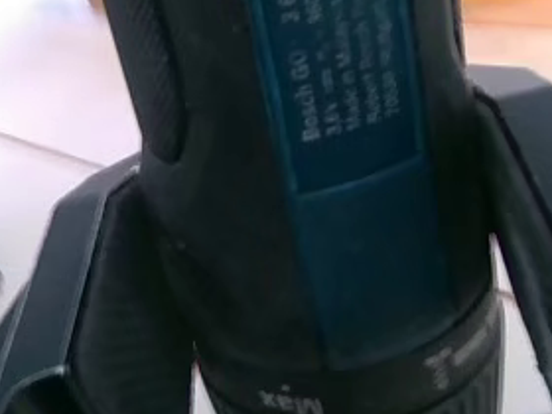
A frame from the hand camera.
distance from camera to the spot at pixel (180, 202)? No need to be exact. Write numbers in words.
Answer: three inches
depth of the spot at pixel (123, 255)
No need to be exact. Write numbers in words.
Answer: three inches
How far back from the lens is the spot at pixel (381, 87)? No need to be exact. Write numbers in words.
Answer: three inches
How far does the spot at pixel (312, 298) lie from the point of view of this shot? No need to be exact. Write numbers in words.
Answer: three inches
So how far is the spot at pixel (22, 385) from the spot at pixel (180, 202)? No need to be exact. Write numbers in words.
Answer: one inch
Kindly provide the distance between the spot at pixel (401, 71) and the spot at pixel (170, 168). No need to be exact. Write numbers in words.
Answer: one inch
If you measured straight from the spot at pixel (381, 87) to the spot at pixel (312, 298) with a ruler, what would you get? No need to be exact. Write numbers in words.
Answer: one inch
